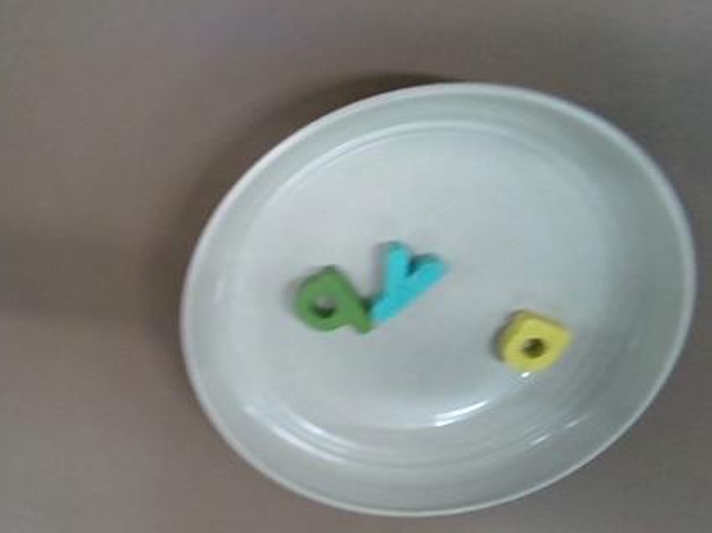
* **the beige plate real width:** 20 cm
